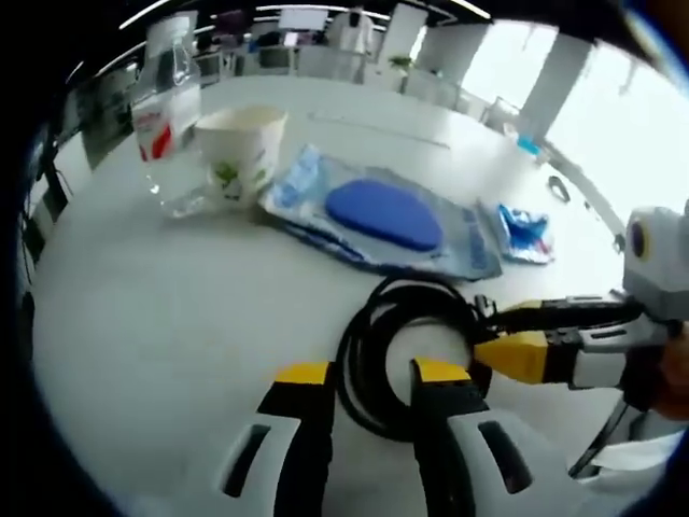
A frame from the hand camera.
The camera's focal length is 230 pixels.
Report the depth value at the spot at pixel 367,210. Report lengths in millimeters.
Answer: 198 mm
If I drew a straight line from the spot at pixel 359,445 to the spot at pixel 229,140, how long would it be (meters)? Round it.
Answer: 0.21 m
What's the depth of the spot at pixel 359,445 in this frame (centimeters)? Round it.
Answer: 10 cm
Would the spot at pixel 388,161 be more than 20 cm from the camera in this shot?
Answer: yes
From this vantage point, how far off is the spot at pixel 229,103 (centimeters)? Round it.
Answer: 36 cm
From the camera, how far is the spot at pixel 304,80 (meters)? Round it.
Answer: 0.63 m
